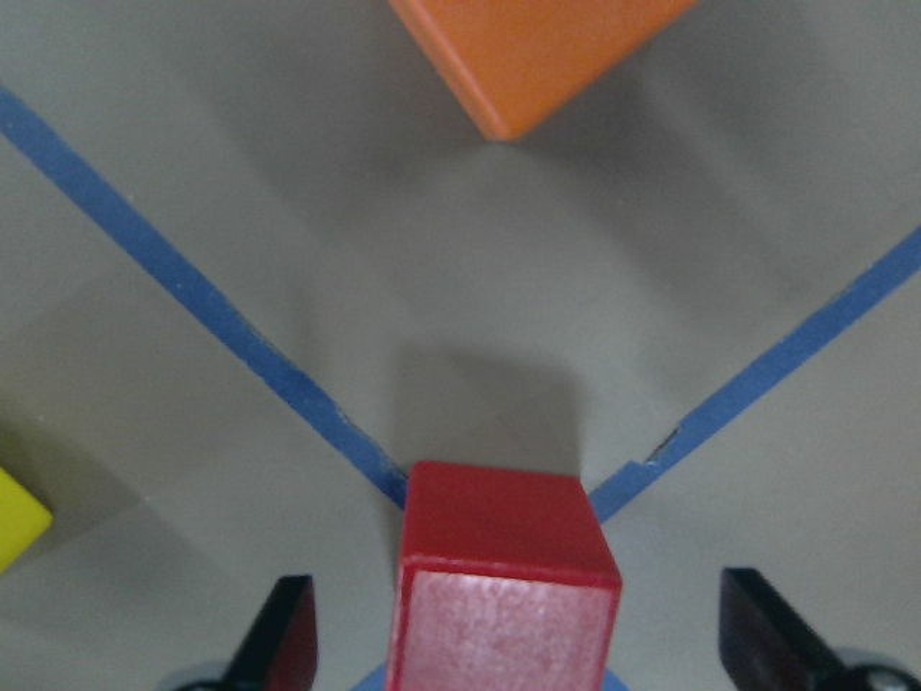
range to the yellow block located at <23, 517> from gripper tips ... 13.4 cm
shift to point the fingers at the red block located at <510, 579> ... left 0.2 cm, up 0.9 cm
